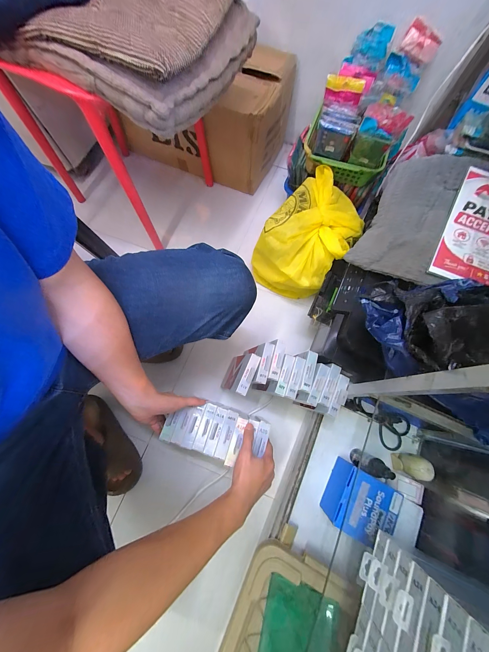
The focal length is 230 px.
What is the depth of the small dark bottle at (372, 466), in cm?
55.0
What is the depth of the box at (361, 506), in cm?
54.2
